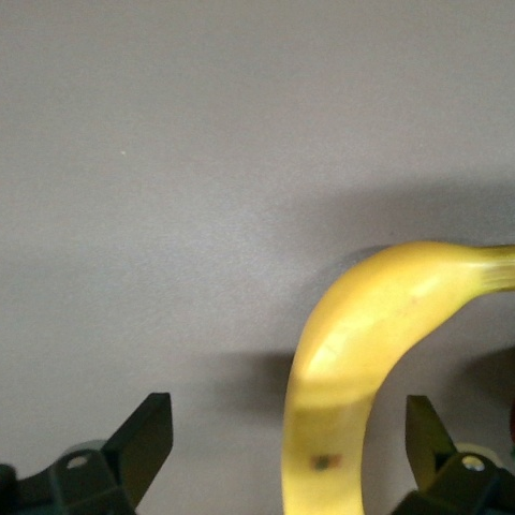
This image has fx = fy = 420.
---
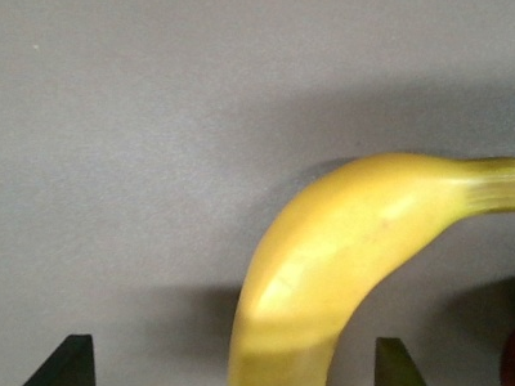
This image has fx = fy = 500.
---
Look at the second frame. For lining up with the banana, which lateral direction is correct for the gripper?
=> right
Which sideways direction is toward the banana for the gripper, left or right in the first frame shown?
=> right
